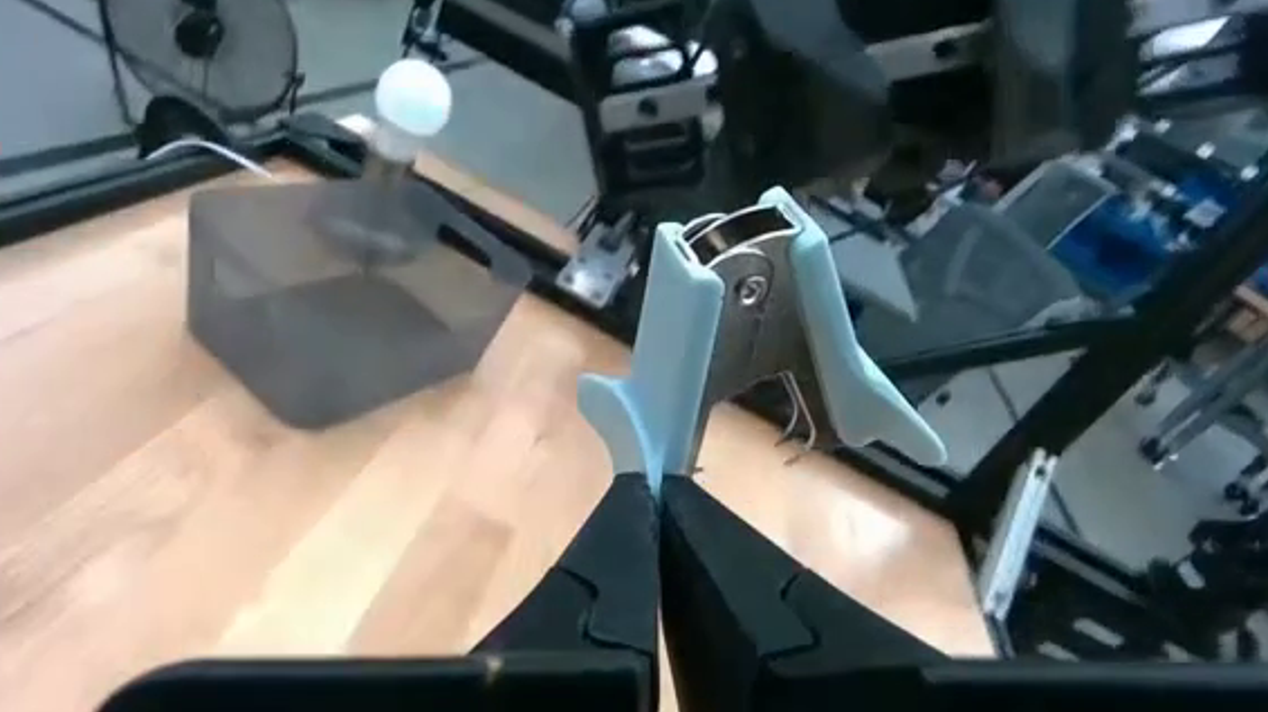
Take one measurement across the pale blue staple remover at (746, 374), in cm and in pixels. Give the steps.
Actual size ≈ 4.4 cm
Edges: (609, 452), (848, 317)
Apparent size = √((848 - 609)² + (452 - 317)²) = 274 px
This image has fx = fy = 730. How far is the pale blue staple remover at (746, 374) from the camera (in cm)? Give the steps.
Distance from the camera = focal length × actual size / apparent size = 730 × 4.4 / 274 = 11.7 cm
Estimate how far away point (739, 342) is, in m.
0.118
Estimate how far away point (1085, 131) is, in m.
0.182
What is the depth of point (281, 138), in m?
0.652
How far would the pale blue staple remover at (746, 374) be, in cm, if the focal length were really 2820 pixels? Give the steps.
Distance from the camera = focal length × actual size / apparent size = 2820 × 4.4 / 274 = 45.3 cm
